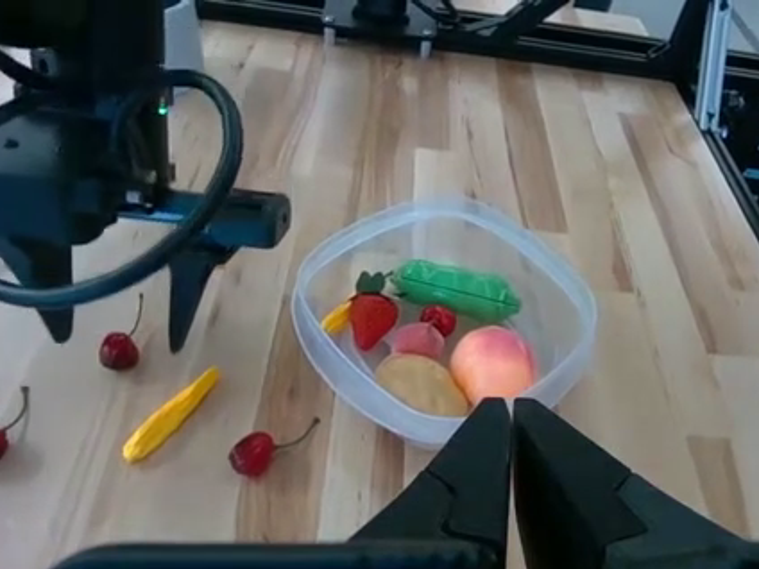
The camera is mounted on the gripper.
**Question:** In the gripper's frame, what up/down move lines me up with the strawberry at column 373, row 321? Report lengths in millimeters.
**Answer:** It's 65 mm down in the gripper's frame.

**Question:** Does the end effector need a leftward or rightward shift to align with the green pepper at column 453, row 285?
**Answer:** Should be left.

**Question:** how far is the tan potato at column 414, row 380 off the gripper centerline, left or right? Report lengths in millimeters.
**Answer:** Around 40 mm left.

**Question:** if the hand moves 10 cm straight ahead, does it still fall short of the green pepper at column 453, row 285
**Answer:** Yep.

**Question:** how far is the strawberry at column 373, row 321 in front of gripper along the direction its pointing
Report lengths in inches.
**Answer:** Looks like 9.7 in.

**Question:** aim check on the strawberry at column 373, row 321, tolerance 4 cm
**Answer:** Nope.

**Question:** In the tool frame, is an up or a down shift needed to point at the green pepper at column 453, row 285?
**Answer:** It's down in the gripper's frame.

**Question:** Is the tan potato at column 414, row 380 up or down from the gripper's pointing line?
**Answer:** It's down.

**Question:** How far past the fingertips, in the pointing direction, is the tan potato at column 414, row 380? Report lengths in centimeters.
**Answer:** Roughly 20.3 cm ahead of the tips.

